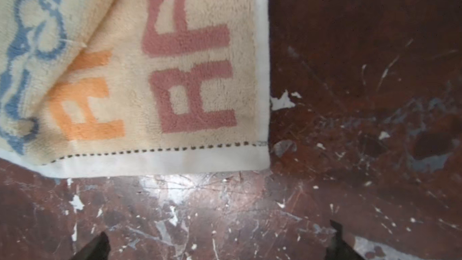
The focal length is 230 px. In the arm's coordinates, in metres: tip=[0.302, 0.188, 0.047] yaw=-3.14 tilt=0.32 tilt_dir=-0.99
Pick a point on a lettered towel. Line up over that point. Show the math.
Lettered towel: at (88, 86)
Spot straight below the gripper: (223, 194)
Gap right in the picture ≈ -0.072 m
Gap up in the picture ≈ 0.058 m
Picture right, in the arm's axes = (cos(yaw), sin(yaw)) = (cos(-3.14), sin(-3.14)) = (-1.000, -0.002)
Picture up, in the arm's axes = (-sin(yaw), cos(yaw)) = (0.002, -1.000)
Move = gap right × picture right + gap up × picture up = -0.072 × (-1.000, -0.002) + 0.058 × (0.002, -1.000) = (0.072, -0.058) m
Goal = tip + move = (0.302, 0.188) + (0.072, -0.058) = (0.374, 0.130) m
Length of the move = √(0.072² + (-0.058)²) = 0.092 m
Lined up to begin with (within 0.02 m)? 0.092 ≥ 0.02, so no
